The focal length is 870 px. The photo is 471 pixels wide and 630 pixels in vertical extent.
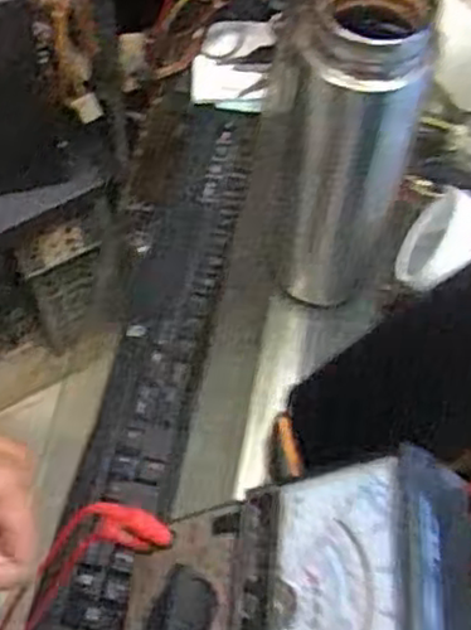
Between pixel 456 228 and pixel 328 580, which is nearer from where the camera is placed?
pixel 328 580

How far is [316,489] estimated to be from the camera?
15.03 inches

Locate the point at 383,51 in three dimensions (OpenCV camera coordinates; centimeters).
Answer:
(6.1, -10.9, 36.5)

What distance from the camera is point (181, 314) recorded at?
683mm

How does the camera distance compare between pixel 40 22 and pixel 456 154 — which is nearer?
pixel 456 154

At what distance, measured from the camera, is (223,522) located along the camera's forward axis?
0.41m

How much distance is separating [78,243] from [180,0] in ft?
1.34

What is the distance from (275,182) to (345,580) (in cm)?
38.3

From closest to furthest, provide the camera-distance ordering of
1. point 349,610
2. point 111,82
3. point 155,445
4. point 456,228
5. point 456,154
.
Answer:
point 349,610, point 456,228, point 456,154, point 155,445, point 111,82

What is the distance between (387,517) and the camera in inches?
13.86

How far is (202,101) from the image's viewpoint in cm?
81.6

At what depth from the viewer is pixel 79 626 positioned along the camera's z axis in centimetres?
55.1

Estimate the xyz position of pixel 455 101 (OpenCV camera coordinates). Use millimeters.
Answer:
(127, -124, 514)

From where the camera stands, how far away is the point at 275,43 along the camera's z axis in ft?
2.60

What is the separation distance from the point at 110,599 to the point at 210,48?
1.726ft

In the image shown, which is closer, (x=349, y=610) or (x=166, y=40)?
(x=349, y=610)

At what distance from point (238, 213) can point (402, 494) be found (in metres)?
0.39

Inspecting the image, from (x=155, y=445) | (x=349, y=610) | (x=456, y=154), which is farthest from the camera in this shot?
(x=155, y=445)

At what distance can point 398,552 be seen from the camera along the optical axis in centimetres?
34.0

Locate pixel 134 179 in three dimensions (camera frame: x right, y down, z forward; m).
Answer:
(-0.120, -0.161, 1.025)

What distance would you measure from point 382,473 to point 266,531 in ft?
0.19

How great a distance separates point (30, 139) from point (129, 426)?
47.2cm

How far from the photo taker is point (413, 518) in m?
0.34
